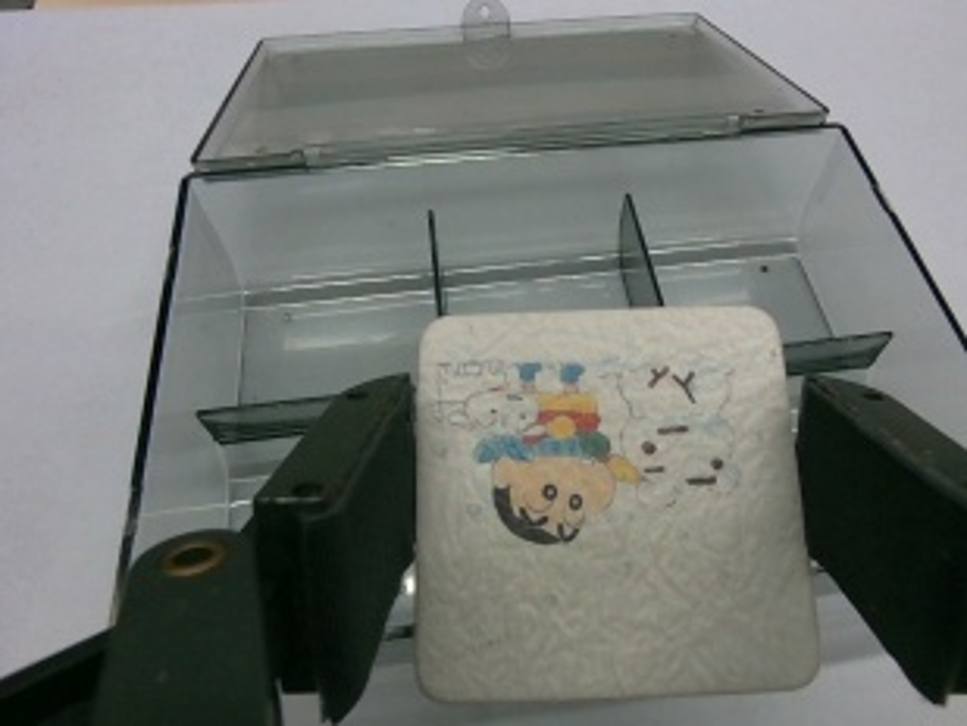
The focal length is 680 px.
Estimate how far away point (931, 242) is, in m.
0.24
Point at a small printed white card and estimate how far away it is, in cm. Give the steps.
Location: (611, 558)
Edges: (604, 310), (619, 695)
Size in pixels = sqrt((619 - 604)^2 + (695 - 310)^2) = 385 px
Real size ≈ 5.0 cm
Depth = focal length * real size / size in pixels = 680 * 5.0 / 385 = 8.8 cm
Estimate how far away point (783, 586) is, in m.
0.09
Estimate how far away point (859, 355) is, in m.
0.18
